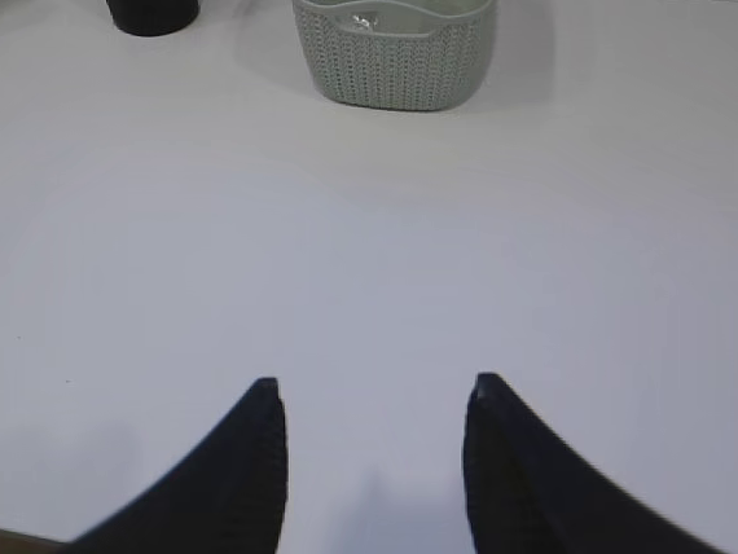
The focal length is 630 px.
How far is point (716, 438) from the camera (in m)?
0.343
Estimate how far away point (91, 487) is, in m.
0.320
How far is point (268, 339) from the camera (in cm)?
37.6
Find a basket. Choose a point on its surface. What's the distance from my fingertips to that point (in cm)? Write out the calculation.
Where the fingertips would meet: at (373, 392), depth ≈ 12.1 cm
Basket: at (395, 42), depth ≈ 46.2 cm
Forward = object depth - fingertip depth = 46.2 - 12.1 = 34.1 cm
Right of the fingertips ≈ 1.3 cm
Down from the fingertips ≈ -18.3 cm
Straight-line distance = √(forward² + right² + down²) = √(34.1² + 1.3² + (-18.3)²) = 38.7 cm
